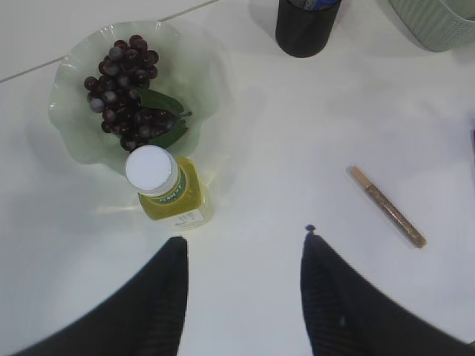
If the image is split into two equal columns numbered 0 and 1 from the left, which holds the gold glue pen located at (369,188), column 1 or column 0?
column 1

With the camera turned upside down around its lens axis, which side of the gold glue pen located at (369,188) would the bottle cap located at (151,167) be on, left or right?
right

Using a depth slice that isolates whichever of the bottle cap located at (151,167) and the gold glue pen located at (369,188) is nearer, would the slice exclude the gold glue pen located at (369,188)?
yes

